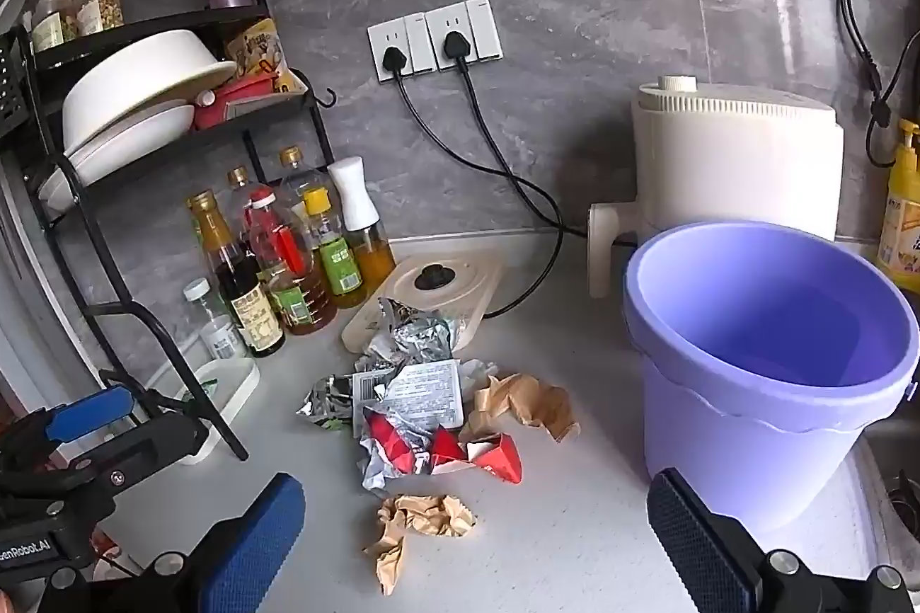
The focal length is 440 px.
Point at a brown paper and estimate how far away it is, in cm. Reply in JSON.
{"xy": [538, 405], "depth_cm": 39.0}
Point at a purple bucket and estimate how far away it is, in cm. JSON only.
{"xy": [775, 340], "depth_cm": 29.9}
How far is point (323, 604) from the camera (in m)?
0.276
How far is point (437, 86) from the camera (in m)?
0.508
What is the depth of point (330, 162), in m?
0.598
